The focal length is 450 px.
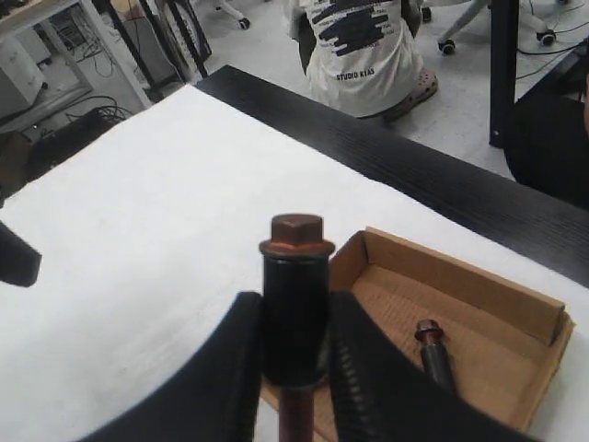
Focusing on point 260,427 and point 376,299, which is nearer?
point 260,427

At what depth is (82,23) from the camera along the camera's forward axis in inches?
123.69

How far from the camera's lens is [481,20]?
205.5 centimetres

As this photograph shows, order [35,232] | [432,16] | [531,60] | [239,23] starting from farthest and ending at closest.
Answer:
[239,23]
[432,16]
[531,60]
[35,232]

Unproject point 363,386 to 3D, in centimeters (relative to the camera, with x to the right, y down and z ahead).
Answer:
(1.1, 3.1, 7.6)

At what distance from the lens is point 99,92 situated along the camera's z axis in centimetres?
266.0

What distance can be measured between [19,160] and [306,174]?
181.0 centimetres

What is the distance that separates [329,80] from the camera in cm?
145.2

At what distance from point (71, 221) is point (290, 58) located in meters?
1.905

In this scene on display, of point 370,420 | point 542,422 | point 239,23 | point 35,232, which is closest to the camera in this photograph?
point 370,420

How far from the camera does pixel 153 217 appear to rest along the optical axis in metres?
0.530

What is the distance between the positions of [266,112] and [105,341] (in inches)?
13.91

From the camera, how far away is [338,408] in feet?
0.338

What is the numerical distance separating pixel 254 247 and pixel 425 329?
193mm

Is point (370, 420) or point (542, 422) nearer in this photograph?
point (370, 420)

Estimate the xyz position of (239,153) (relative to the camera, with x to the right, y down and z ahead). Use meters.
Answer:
(-0.071, -0.060, 0.575)

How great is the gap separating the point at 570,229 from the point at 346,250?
18.1 centimetres

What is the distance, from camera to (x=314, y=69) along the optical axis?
1494mm

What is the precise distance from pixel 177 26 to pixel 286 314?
2409mm

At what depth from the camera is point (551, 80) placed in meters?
1.509

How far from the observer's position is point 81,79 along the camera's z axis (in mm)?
2767

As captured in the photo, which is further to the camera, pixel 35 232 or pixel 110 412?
pixel 35 232

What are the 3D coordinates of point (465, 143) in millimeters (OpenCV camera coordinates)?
(576, -194, 1538)
